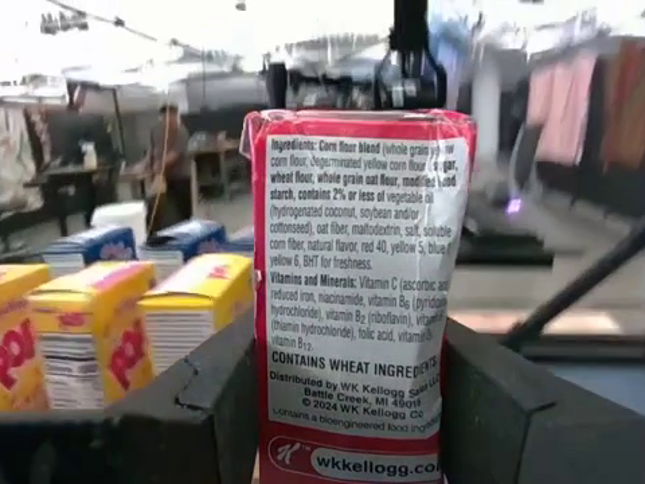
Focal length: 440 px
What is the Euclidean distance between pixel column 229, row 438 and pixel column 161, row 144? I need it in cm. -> 492
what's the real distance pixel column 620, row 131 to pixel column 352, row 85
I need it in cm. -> 412
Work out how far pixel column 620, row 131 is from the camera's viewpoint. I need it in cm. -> 429
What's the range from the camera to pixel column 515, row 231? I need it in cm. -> 107
